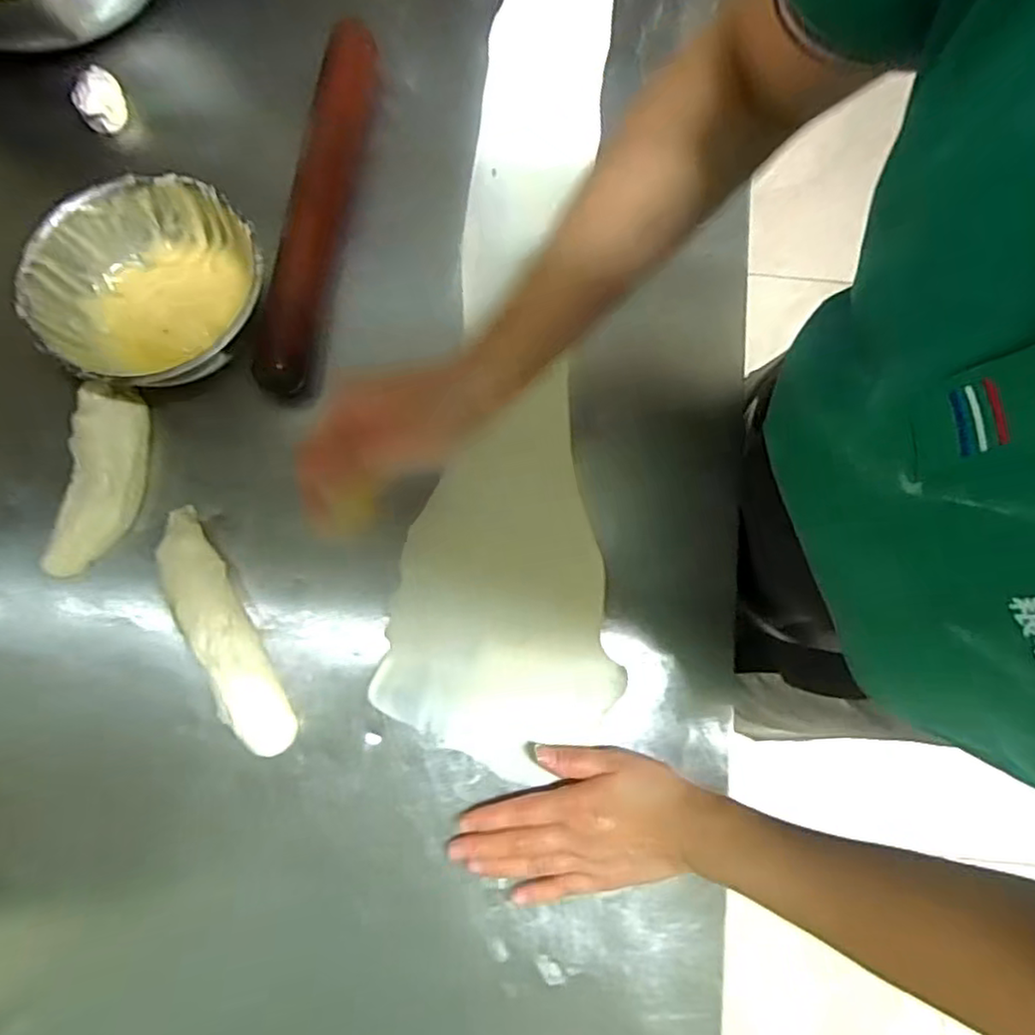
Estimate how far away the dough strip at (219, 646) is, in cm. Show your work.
Opposite edges: (167, 517), (281, 754)
True size ≈ 19.3 cm
Size in the image = √((281 − 167)² + (754 − 517)²) = 263 px
Focal length ≈ 640 px
Depth = focal length × true size / size in the image = 640 × 19.3 / 263 = 47.0 cm
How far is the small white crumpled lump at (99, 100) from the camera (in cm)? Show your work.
Opposite edges: (81, 72), (121, 132)
True size ≈ 6.1 cm
Size in the image = √((121 − 81)² + (132 − 72)²) = 72 px
Depth = focal length × true size / size in the image = 640 × 6.1 / 72 = 54.2 cm
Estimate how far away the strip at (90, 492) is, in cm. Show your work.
Opposite edges: (106, 384), (66, 578)
True size ≈ 14.9 cm
Size in the image = √((106 − 66)² + (578 − 384)²) = 198 px
Depth = focal length × true size / size in the image = 640 × 14.9 / 198 = 48.2 cm
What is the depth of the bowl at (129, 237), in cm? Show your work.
Opposite edges: (13, 279), (262, 279)
True size ≈ 18.9 cm
Size in the image = 262 − 13 = 249 px
Depth = focal length × true size / size in the image = 640 × 18.9 / 249 = 48.6 cm
